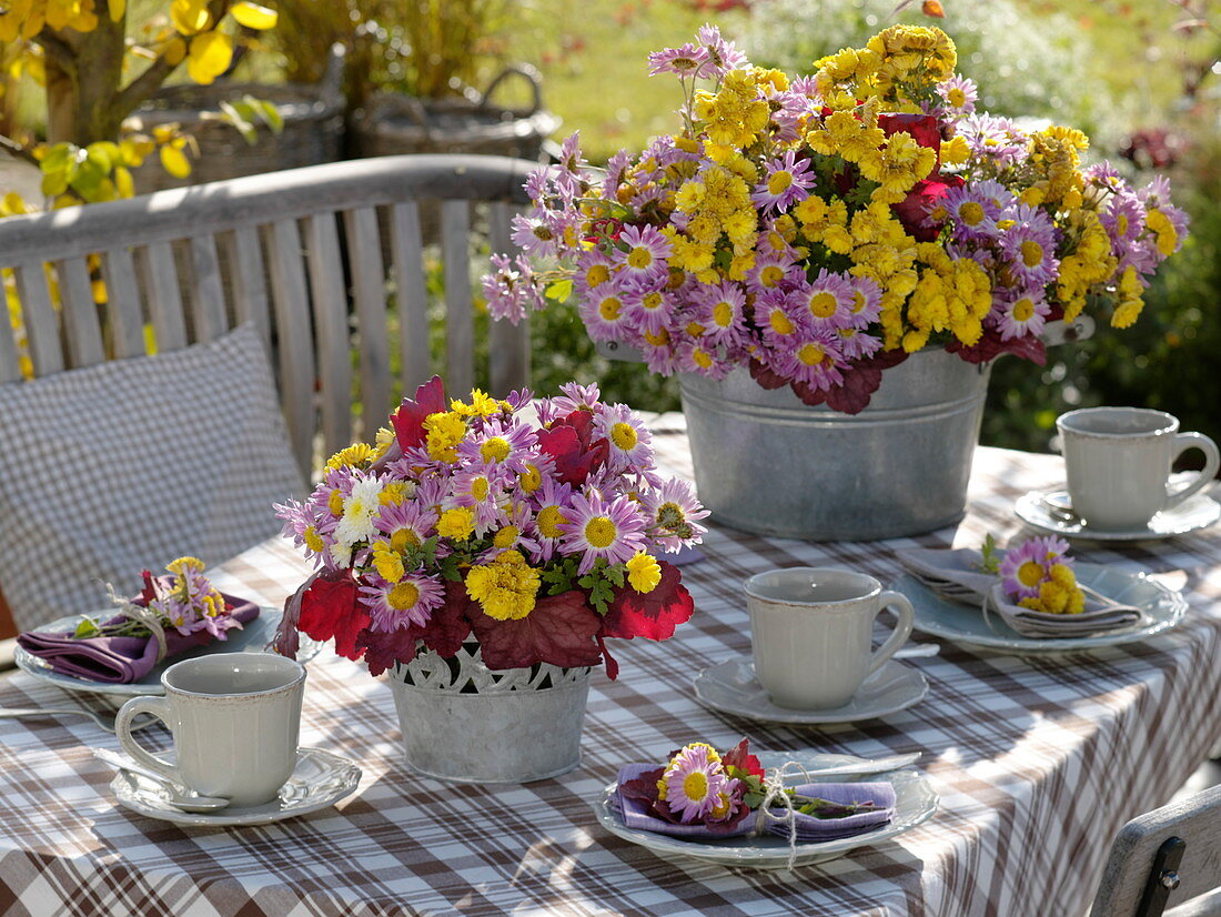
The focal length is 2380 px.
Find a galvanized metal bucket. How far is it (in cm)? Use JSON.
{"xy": [838, 453], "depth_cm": 195.1}
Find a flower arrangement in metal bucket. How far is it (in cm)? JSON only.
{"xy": [835, 227], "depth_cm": 179.3}
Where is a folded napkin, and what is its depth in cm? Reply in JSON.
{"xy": [772, 822], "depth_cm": 144.9}
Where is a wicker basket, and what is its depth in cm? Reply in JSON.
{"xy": [229, 143], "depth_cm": 405.2}
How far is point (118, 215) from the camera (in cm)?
239.8
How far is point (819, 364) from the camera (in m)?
1.827
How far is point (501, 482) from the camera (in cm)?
146.1
